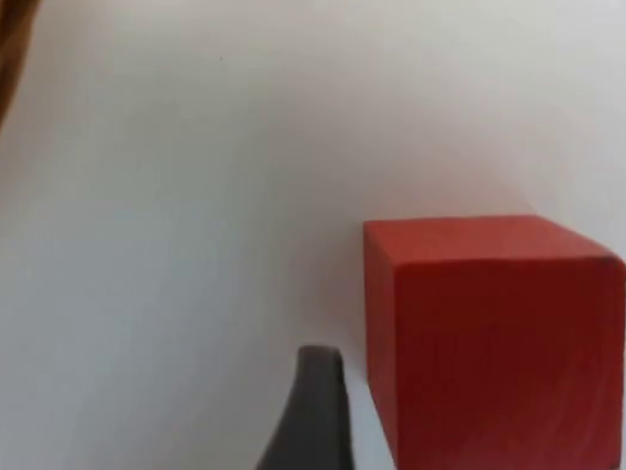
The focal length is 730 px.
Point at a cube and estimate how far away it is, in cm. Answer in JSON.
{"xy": [496, 339], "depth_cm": 15.0}
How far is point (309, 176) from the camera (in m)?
0.197
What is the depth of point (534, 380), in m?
0.151
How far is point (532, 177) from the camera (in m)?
0.196
